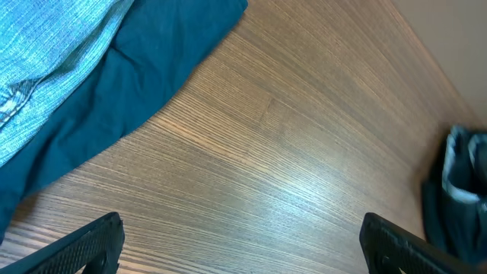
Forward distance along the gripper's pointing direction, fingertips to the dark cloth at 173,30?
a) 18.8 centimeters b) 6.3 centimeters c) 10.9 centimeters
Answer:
a
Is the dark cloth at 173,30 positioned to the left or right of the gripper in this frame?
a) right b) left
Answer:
b
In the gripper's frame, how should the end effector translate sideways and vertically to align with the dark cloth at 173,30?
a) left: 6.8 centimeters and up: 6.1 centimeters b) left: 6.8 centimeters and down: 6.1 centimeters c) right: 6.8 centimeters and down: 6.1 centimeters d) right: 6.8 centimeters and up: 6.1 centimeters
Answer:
a
